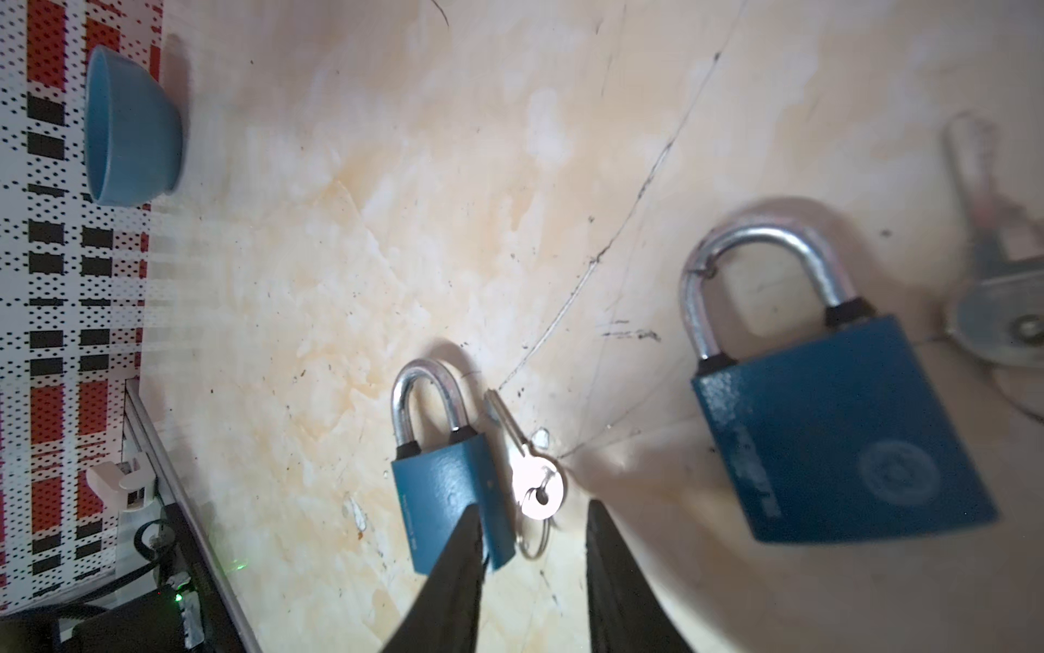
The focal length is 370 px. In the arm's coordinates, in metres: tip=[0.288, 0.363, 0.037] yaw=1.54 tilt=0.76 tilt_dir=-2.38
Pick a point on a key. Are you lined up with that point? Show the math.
Key: pixel (538, 486)
Where the gripper would land if it went straight down: (567, 495)
Gap right in the picture ≈ -0.011 m
Gap up in the picture ≈ 0.001 m
Picture right, in the arm's axes = (cos(yaw), sin(yaw)) = (cos(1.54), sin(1.54)) = (0.031, 1.000)
Picture up, in the arm's axes = (-sin(yaw), cos(yaw)) = (-1.000, 0.031)
Move = gap right × picture right + gap up × picture up = -0.011 × (0.031, 1.000) + 0.001 × (-1.000, 0.031) = (-0.001, -0.011) m
Target = tip + move = (0.288, 0.363) + (-0.001, -0.011) = (0.287, 0.352) m
Length of the move = √((-0.001)² + (-0.011)²) = 0.011 m
Lined up (within 0.02 m)? 0.011 < 0.02, so yes
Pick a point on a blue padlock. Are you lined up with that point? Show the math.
Blue padlock: pixel (843, 454)
Where the gripper would land if it went straight down: (567, 495)
Gap right in the picture ≈ 0.064 m
Gap up in the picture ≈ 0.026 m
Picture right, in the arm's axes = (cos(yaw), sin(yaw)) = (cos(1.54), sin(1.54)) = (0.031, 1.000)
Picture up, in the arm's axes = (-sin(yaw), cos(yaw)) = (-1.000, 0.031)
Move = gap right × picture right + gap up × picture up = 0.064 × (0.031, 1.000) + 0.026 × (-1.000, 0.031) = (-0.024, 0.065) m
Target = tip + move = (0.288, 0.363) + (-0.024, 0.065) = (0.264, 0.428) m
Length of the move = √((-0.024)² + 0.065²) = 0.069 m
Lined up (within 0.02 m)? 0.069 ≥ 0.02, so no
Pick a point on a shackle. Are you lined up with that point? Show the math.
Shackle: pixel (781, 229)
Where the gripper would land if it went straight down: (567, 495)
Gap right in the picture ≈ 0.056 m
Gap up in the picture ≈ 0.067 m
Picture right, in the arm's axes = (cos(yaw), sin(yaw)) = (cos(1.54), sin(1.54)) = (0.031, 1.000)
Picture up, in the arm's axes = (-sin(yaw), cos(yaw)) = (-1.000, 0.031)
Move = gap right × picture right + gap up × picture up = 0.056 × (0.031, 1.000) + 0.067 × (-1.000, 0.031) = (-0.065, 0.058) m
Target = tip + move = (0.288, 0.363) + (-0.065, 0.058) = (0.223, 0.421) m
Length of the move = √((-0.065)² + 0.058²) = 0.087 m
Lined up (within 0.02 m)? 0.087 ≥ 0.02, so no
